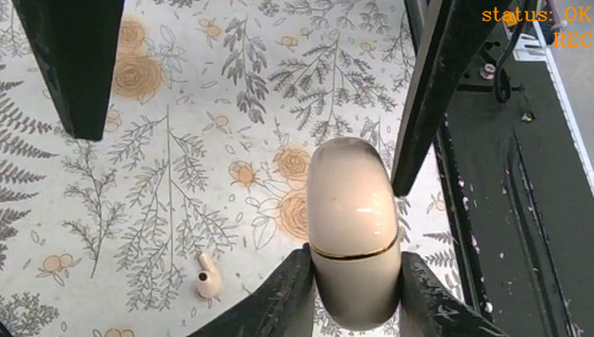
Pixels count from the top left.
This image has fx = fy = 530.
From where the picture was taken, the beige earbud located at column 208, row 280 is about 33 centimetres away.
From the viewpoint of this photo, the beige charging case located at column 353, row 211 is 12 centimetres away.
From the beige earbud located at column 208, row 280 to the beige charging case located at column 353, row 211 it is 23 centimetres.
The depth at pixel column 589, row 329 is 36 centimetres.
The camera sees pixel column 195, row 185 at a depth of 38 centimetres.
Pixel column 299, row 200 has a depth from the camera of 38 centimetres.
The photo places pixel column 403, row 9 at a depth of 50 centimetres.
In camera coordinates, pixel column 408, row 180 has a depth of 14 centimetres.
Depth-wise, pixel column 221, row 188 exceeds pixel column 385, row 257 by 26 centimetres.
